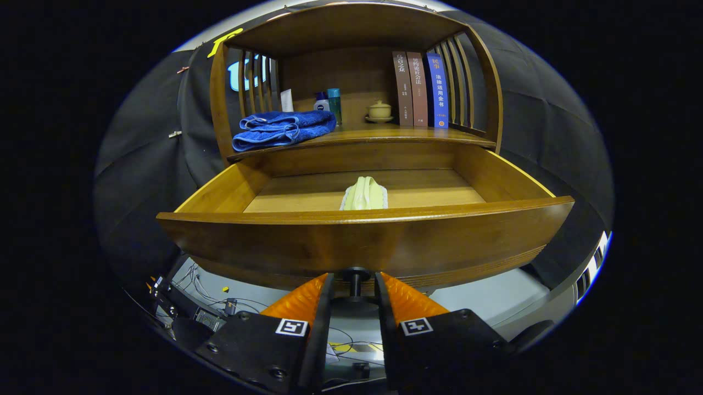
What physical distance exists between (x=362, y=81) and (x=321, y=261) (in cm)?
61.2

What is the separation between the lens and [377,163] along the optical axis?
0.41 m

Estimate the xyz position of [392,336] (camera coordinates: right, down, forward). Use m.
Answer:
(0.017, 0.071, 0.061)

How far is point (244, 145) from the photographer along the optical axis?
28.6cm

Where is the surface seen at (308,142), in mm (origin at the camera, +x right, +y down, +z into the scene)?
(-77, -117, 272)

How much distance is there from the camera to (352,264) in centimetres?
13.0

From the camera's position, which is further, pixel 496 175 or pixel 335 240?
pixel 496 175

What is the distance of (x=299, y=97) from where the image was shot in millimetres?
495

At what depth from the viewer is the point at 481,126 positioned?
303mm

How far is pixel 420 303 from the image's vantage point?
8.6 cm

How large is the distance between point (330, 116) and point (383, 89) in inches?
10.94

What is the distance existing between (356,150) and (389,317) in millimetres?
374

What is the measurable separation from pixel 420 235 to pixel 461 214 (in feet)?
0.10

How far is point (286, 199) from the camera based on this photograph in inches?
13.46

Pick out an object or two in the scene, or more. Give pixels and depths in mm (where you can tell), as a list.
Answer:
- countertop (385, 135): 282 mm
- dark round drawer knob (356, 276): 129 mm
- wooden drawer (362, 241): 115 mm
- folded pale yellow-green cloth (364, 192)
- white tube (286, 101): 433 mm
- folded blue towel (282, 127): 277 mm

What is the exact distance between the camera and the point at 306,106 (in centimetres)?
51.6

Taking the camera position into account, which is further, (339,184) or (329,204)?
(339,184)

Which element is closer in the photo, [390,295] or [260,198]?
[390,295]
